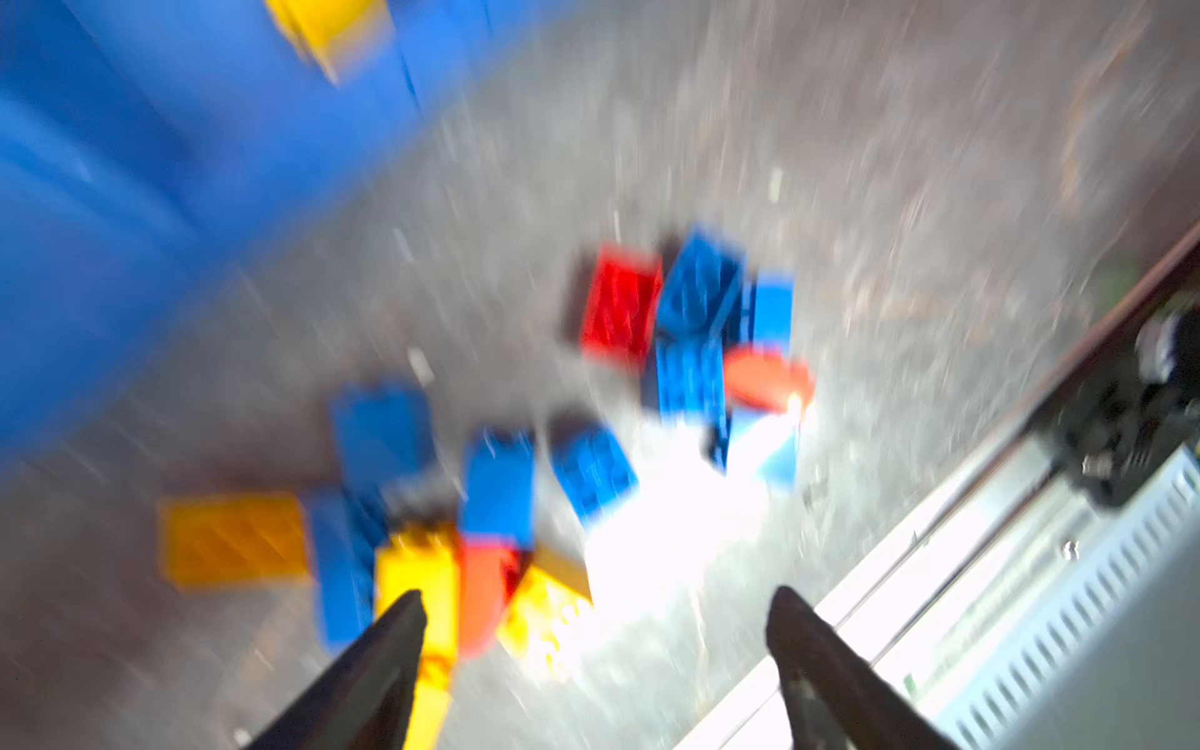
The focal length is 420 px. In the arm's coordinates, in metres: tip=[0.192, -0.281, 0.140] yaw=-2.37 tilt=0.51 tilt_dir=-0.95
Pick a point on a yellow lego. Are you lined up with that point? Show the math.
Yellow lego: pixel (231, 537)
Where the gripper would land: (573, 503)
Offset right in the picture ≈ -0.154 m
Offset up in the picture ≈ -0.015 m
Picture right, in the arm's axes = (cos(yaw), sin(yaw)) = (cos(-2.37), sin(-2.37)) = (-0.717, -0.697)
Picture up, in the arm's axes = (-sin(yaw), cos(yaw)) = (0.697, -0.717)
Move = offset right × picture right + offset up × picture up = -0.154 × (-0.717, -0.697) + (-0.015) × (0.697, -0.717) = (0.100, 0.118) m
New position = tip + move = (0.192, -0.281) + (0.100, 0.118) = (0.292, -0.163) m
Distance to move = √(0.100² + 0.118²) = 0.155 m
Lined up (within 0.02 m)? 0.155 ≥ 0.02, so no
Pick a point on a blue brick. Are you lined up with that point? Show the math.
Blue brick: pixel (594, 470)
Where the gripper would land: (573, 503)
Offset right in the picture ≈ 0.009 m
Offset up in the picture ≈ 0.014 m
Picture right, in the arm's axes = (cos(yaw), sin(yaw)) = (cos(-2.37), sin(-2.37)) = (-0.717, -0.697)
Picture up, in the arm's axes = (-sin(yaw), cos(yaw)) = (0.697, -0.717)
Move = offset right × picture right + offset up × picture up = 0.009 × (-0.717, -0.697) + 0.014 × (0.697, -0.717) = (0.003, -0.016) m
New position = tip + move = (0.192, -0.281) + (0.003, -0.016) = (0.195, -0.297) m
Distance to move = √(0.003² + (-0.016)²) = 0.016 m
Lined up (within 0.02 m)? 0.016 < 0.02, so yes
